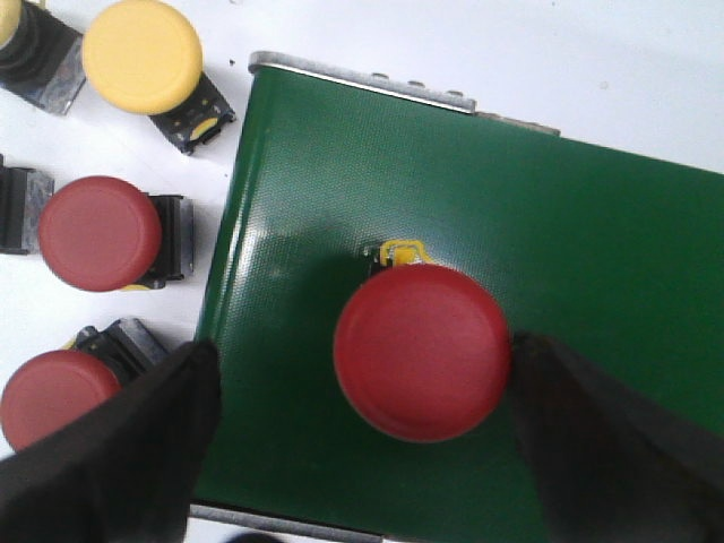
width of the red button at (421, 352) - 3.8 centimetres.
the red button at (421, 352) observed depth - 11.6 centimetres.
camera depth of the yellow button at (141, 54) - 18.3 centimetres.
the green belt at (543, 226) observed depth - 19.9 centimetres.
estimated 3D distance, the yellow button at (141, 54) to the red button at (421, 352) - 13.7 centimetres.
